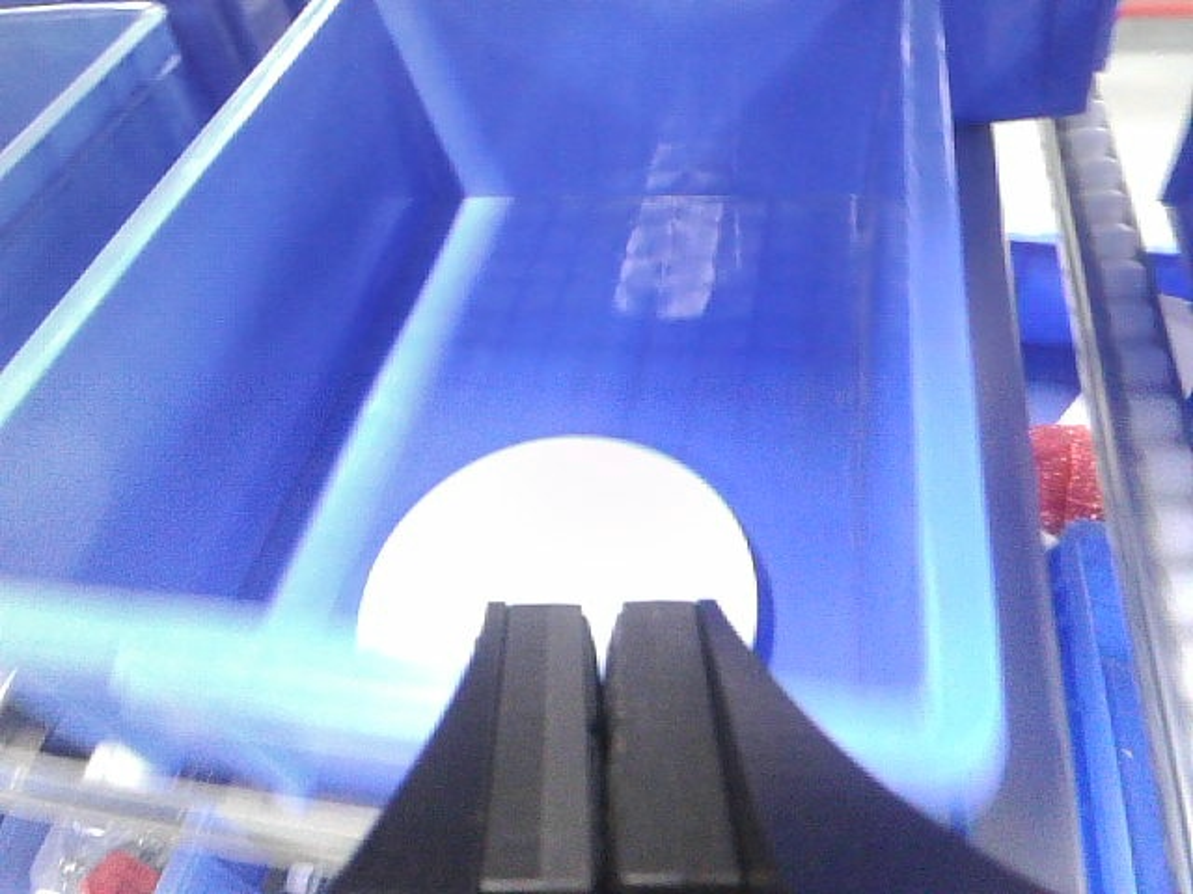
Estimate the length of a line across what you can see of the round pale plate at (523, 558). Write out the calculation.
Physical size ≈ 18.0 cm
Edges: (369, 580), (741, 527)
Size in pixels = √((741 − 369)² + (580 − 527)²) = 376 px
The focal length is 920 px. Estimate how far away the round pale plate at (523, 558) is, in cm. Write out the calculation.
Depth = focal length × physical size ÷ size in pixels = 920 × 18.0 ÷ 376 = 44.0 cm
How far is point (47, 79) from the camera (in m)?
0.62
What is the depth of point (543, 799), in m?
0.08
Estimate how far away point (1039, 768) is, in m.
0.36
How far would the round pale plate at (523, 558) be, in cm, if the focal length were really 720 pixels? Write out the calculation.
Depth = focal length × physical size ÷ size in pixels = 720 × 18.0 ÷ 376 = 34.5 cm
